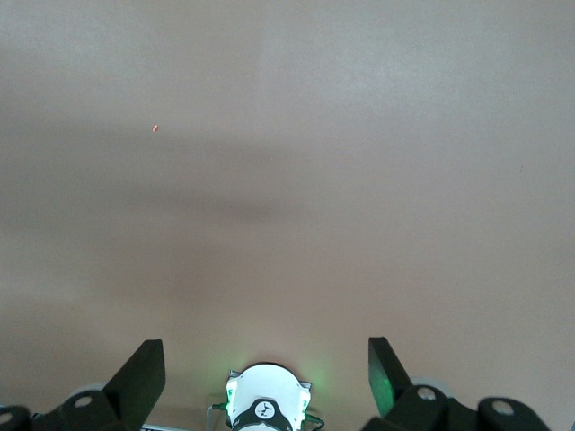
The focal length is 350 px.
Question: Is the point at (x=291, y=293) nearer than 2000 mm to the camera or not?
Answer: Yes

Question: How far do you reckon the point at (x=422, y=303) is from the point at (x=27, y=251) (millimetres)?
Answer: 839 mm

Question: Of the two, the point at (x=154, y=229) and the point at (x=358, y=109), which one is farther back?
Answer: The point at (x=154, y=229)

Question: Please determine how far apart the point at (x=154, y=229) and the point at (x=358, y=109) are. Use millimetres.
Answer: 455 mm

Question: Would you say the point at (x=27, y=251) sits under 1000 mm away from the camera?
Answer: Yes

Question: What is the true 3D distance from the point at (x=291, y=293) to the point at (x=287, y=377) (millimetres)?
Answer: 192 mm

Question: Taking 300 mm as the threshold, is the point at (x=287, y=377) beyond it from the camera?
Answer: Yes

